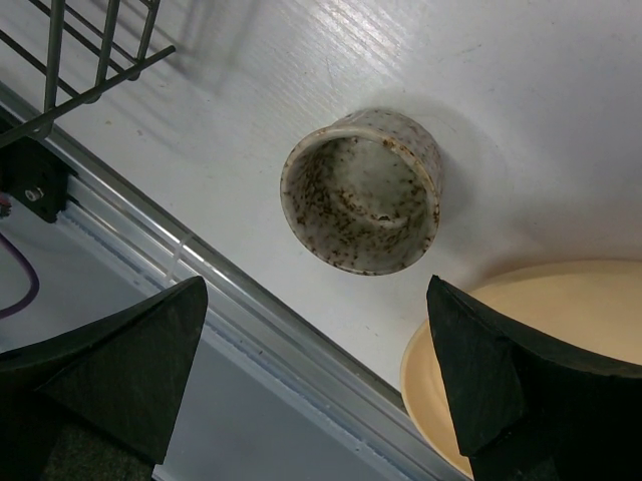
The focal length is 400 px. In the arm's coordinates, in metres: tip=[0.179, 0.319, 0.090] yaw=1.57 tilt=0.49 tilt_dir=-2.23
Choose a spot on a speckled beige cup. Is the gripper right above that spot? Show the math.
Speckled beige cup: pixel (362, 179)
Going straight down, the gripper lands at: (374, 203)
Error right in the image ≈ -0.007 m
Error up in the image ≈ 0.012 m
Image right, in the arm's axes = (cos(yaw), sin(yaw)) = (cos(1.57), sin(1.57)) = (0.001, 1.000)
Image up, in the arm's axes = (-sin(yaw), cos(yaw)) = (-1.000, 0.001)
Move = error right × image right + error up × image up = -0.007 × (0.001, 1.000) + 0.012 × (-1.000, 0.001) = (-0.012, -0.007) m
Goal = tip + move = (0.179, 0.319) + (-0.012, -0.007) = (0.167, 0.312) m
Distance to move = √((-0.012)² + (-0.007)²) = 0.014 m
Lined up (within 0.02 m)? 0.014 < 0.02, so yes
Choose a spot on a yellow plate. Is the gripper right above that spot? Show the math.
Yellow plate: pixel (583, 303)
Going straight down, the gripper lands at: (374, 203)
Error right in the image ≈ 0.108 m
Error up in the image ≈ -0.035 m
Image right, in the arm's axes = (cos(yaw), sin(yaw)) = (cos(1.57), sin(1.57)) = (0.001, 1.000)
Image up, in the arm's axes = (-sin(yaw), cos(yaw)) = (-1.000, 0.001)
Move = error right × image right + error up × image up = 0.108 × (0.001, 1.000) + (-0.035) × (-1.000, 0.001) = (0.035, 0.108) m
Goal = tip + move = (0.179, 0.319) + (0.035, 0.108) = (0.214, 0.427) m
Distance to move = √(0.035² + 0.108²) = 0.114 m
Lined up (within 0.02 m)? 0.114 ≥ 0.02, so no
